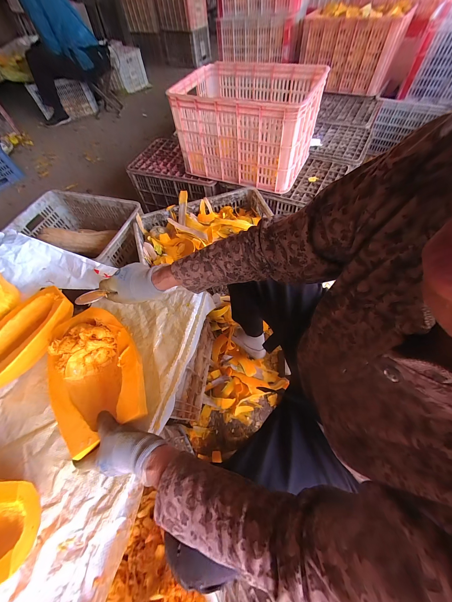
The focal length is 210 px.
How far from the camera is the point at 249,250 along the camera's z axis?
370 mm

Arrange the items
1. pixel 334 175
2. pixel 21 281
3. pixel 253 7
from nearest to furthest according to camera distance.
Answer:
pixel 21 281
pixel 334 175
pixel 253 7

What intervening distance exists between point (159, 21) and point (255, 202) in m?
2.015

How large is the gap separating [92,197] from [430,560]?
129.9 cm

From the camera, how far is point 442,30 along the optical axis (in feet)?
3.285

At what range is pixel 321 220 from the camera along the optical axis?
25.4cm

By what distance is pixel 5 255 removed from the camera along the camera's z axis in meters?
0.630

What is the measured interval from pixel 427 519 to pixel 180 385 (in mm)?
434

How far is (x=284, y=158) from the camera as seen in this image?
0.783 m

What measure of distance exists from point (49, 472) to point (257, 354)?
2.035 ft

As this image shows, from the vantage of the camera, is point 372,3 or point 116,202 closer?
point 116,202

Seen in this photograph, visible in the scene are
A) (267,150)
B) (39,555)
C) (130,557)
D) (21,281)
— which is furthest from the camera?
(267,150)

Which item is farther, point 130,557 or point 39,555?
point 130,557

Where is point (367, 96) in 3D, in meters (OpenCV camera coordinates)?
(0.850, -1.231, 1.294)

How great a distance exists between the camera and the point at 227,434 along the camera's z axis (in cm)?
72.9

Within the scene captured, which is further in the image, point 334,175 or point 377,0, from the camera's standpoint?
point 377,0

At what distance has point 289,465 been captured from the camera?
368 mm

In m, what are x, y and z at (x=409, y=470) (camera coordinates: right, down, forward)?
(0.140, 0.130, 0.164)

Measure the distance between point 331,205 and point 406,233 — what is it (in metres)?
0.089

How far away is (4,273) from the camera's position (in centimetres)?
62.4

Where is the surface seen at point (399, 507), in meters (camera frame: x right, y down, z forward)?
(0.136, 0.162, 0.168)

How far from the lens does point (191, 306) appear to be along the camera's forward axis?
56.0 centimetres

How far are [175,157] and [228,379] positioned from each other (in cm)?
112.2
